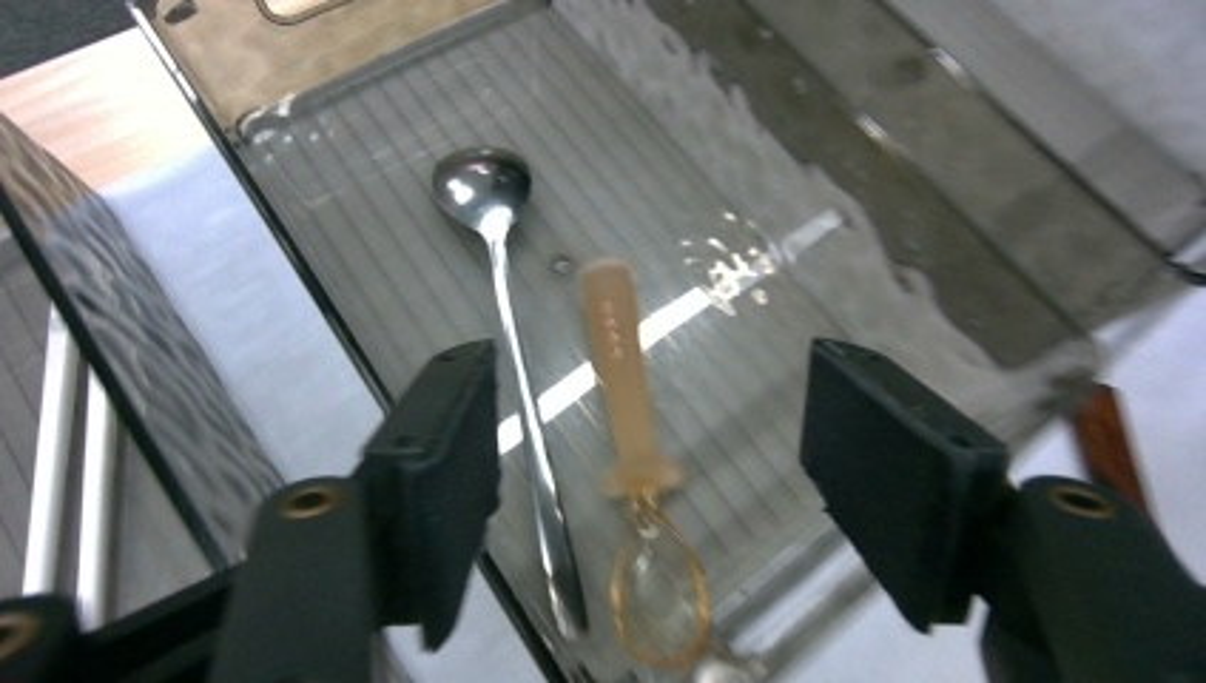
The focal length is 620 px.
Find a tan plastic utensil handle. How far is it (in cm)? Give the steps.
Pixel: (647, 473)
Endpoints: (620, 264), (644, 493)
Span in the image = sqrt((644 - 620)^2 + (493 - 264)^2) = 230 px
Actual span: about 8.0 cm
Distance from the camera = focal length * actual span / span in the image = 620 * 8.0 / 230 = 21.6 cm
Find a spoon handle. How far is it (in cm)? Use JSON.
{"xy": [558, 562], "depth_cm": 19.4}
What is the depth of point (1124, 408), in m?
0.233
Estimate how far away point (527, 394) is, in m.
0.213
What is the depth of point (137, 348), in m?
0.158
